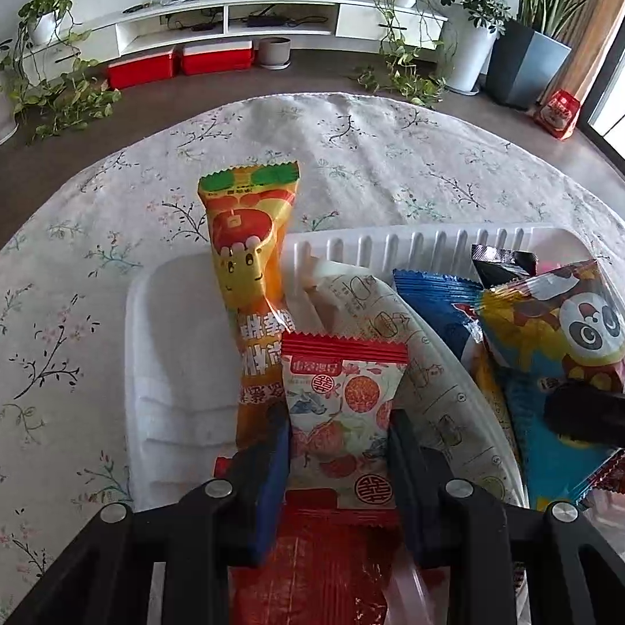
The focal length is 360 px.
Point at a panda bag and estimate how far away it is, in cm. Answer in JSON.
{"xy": [550, 354], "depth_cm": 10.8}
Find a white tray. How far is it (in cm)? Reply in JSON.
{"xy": [158, 360], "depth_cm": 12.8}
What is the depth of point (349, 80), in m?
1.373
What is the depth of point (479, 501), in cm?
7.2
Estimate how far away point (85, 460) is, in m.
0.121
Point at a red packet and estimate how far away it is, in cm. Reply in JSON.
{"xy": [314, 601], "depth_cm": 8.2}
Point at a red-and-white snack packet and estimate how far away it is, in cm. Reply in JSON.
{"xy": [342, 417], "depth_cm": 11.3}
